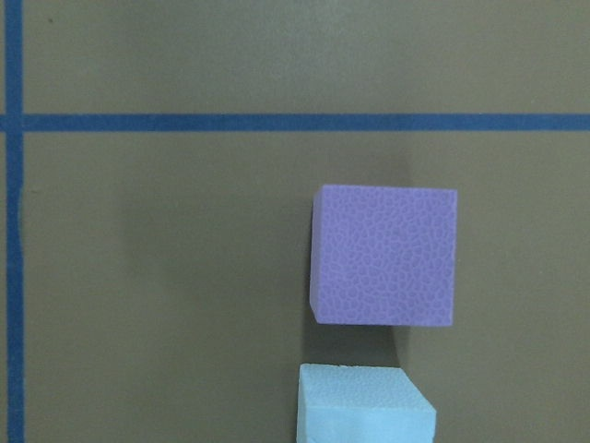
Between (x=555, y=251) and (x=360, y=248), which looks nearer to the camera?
(x=360, y=248)

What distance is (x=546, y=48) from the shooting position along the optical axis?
0.829ft

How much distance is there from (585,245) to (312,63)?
195 mm

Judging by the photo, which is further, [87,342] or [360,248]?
[87,342]

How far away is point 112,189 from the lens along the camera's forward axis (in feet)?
0.798

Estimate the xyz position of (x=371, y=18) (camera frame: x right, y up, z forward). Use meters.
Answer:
(0.045, 0.118, 0.249)

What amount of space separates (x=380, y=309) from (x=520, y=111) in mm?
156

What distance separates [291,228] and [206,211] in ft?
0.165

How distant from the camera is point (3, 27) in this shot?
0.241m

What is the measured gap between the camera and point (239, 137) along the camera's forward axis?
0.807 ft

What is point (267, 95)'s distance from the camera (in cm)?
24.7

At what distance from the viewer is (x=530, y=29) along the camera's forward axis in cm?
25.2

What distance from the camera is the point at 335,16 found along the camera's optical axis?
9.76 inches

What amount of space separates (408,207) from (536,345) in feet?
0.450

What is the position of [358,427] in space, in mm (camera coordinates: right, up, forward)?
(28, -91, 187)

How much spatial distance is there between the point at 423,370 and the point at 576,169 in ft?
0.493

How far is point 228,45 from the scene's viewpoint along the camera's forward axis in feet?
0.806

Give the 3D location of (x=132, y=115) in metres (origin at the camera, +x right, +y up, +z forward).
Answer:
(-0.093, 0.060, 0.244)

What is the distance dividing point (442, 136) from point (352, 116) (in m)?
0.054

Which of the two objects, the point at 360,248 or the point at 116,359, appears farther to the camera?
the point at 116,359

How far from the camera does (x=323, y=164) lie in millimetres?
248
